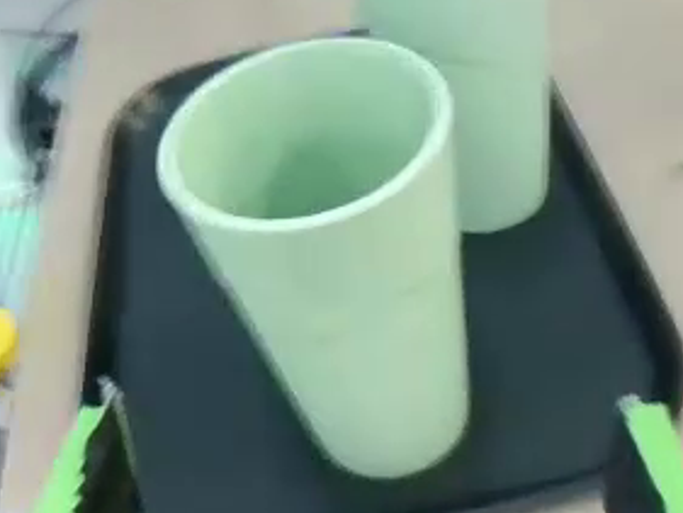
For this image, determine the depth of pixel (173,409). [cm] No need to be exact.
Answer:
~39 centimeters
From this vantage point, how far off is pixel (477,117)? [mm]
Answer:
~368 millimeters
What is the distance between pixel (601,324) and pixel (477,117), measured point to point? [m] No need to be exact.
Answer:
~0.10 meters
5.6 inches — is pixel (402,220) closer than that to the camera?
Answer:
no
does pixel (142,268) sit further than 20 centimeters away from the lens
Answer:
yes
